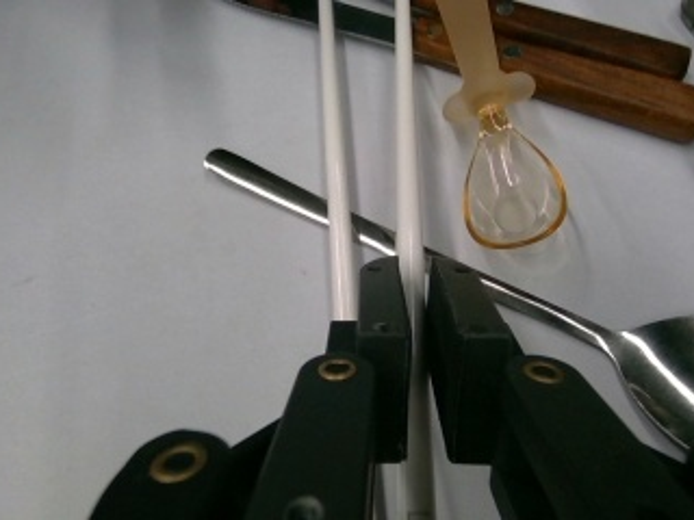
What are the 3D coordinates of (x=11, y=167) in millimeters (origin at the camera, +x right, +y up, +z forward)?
(-117, 32, 168)

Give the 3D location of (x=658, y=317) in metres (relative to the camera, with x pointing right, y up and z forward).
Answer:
(0.080, -0.015, 0.117)

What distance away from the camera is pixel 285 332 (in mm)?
129

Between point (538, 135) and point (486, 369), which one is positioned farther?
point (538, 135)

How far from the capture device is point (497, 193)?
0.439ft

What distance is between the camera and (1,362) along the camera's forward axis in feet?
0.447

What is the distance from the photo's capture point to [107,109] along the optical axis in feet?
0.573

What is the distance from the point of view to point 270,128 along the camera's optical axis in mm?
161

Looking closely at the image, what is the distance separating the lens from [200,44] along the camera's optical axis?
18.4cm

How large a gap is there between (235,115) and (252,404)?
0.324ft

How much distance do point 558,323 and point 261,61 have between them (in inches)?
5.39

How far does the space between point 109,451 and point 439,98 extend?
14.3cm

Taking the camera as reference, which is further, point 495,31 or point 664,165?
point 495,31

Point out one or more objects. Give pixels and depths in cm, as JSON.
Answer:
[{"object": "small amber whisk", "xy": [504, 185], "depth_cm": 13.4}]

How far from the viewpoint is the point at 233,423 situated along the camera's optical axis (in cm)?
12.0

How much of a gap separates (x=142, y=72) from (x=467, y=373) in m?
0.171

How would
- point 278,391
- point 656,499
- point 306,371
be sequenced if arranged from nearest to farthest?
point 656,499 < point 306,371 < point 278,391

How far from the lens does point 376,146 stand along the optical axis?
5.95 inches
